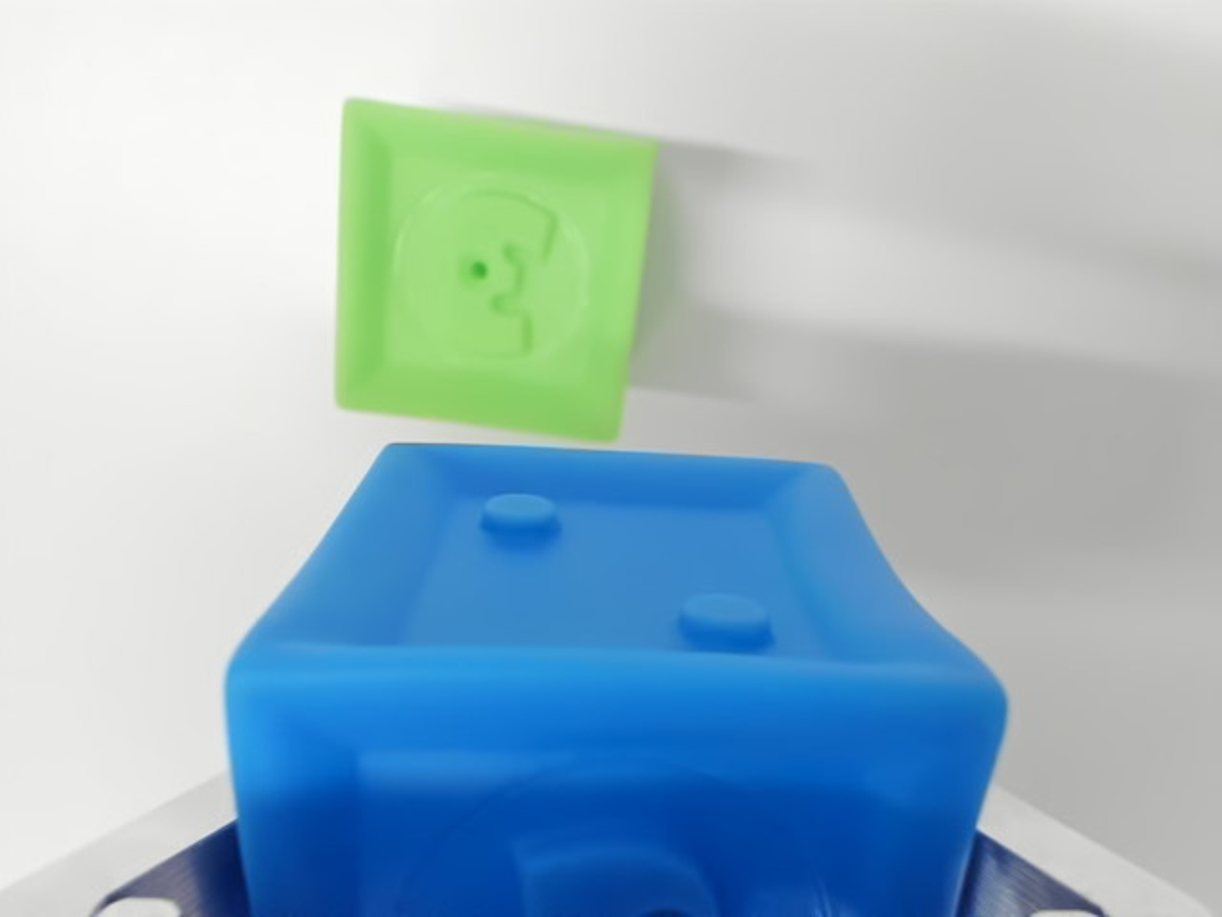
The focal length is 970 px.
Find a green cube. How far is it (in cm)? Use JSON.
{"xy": [493, 230], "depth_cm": 17.6}
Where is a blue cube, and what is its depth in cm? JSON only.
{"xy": [558, 682], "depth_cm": 6.9}
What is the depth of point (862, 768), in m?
0.07
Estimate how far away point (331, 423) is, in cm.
23.6
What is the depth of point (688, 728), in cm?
7.0
